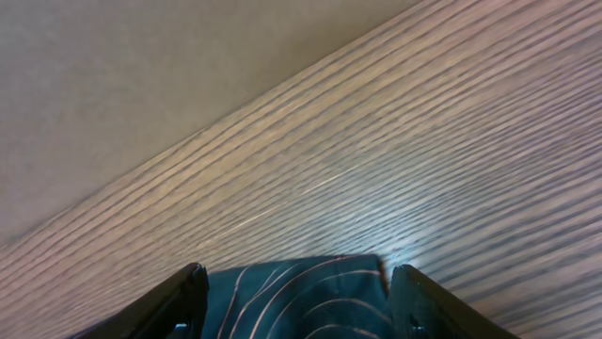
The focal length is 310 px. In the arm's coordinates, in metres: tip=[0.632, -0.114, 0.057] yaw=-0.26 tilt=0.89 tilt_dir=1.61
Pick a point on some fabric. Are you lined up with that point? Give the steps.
Fabric: at (314, 298)
Spot straight below the gripper: (333, 286)
Error right in the picture: about -0.009 m
Error up in the picture: about -0.005 m
Picture right, in the arm's axes = (cos(yaw), sin(yaw)) = (cos(-0.26), sin(-0.26)) = (0.966, -0.257)
Picture up, in the arm's axes = (-sin(yaw), cos(yaw)) = (0.257, 0.966)
Move = error right * picture right + error up * picture up = -0.009 * (0.966, -0.257) + (-0.005) * (0.257, 0.966) = (-0.010, -0.003) m
Goal = tip + move = (0.632, -0.114) + (-0.010, -0.003) = (0.622, -0.117) m
Length of the move = sqrt((-0.010)^2 + (-0.003)^2) = 0.010 m
Lined up (within 0.02 m)? 0.010 < 0.02, so yes
